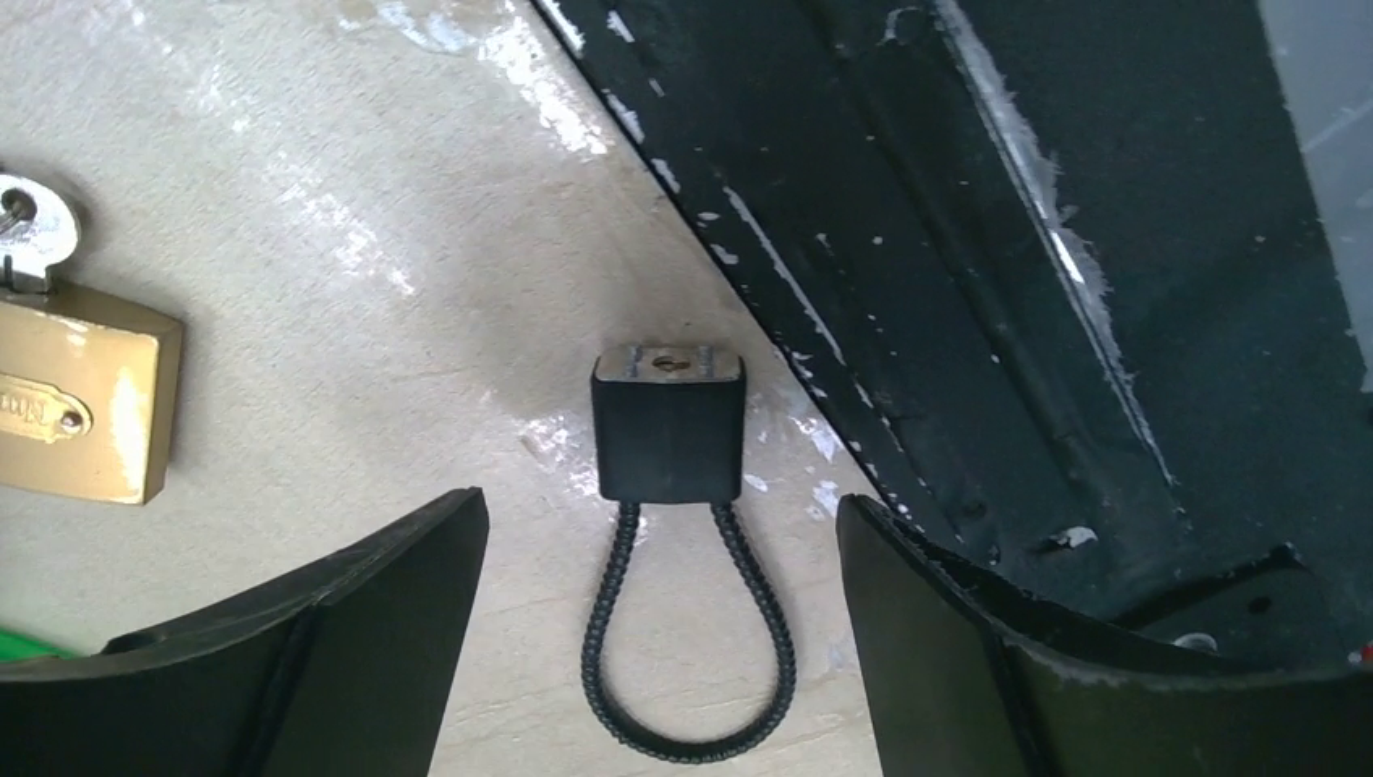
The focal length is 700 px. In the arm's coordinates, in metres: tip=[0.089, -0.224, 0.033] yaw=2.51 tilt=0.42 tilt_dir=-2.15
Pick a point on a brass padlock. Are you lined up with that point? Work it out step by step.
Brass padlock: pixel (88, 347)
Going straight down, the gripper lands at: (662, 486)
Error right in the image ≈ -0.121 m
Error up in the image ≈ 0.030 m
Image right, in the arm's axes = (cos(yaw), sin(yaw)) = (cos(2.51), sin(2.51)) = (-0.807, 0.590)
Image up, in the arm's axes = (-sin(yaw), cos(yaw)) = (-0.590, -0.807)
Move = error right * image right + error up * image up = -0.121 * (-0.807, 0.590) + 0.030 * (-0.590, -0.807) = (0.080, -0.096) m
Goal = tip + move = (0.089, -0.224) + (0.080, -0.096) = (0.169, -0.320) m
Length of the move = sqrt(0.080^2 + (-0.096)^2) = 0.125 m
Lined up (within 0.02 m)? 0.125 >= 0.02, so no
